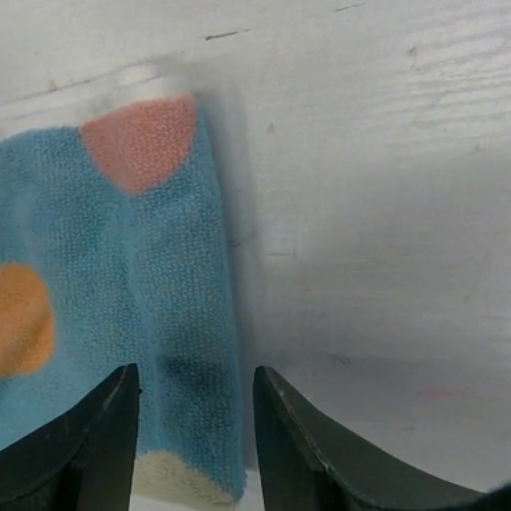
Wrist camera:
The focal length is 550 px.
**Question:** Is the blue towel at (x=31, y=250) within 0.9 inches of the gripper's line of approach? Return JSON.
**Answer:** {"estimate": false}

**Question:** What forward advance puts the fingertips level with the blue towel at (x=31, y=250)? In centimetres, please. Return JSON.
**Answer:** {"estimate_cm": 5}

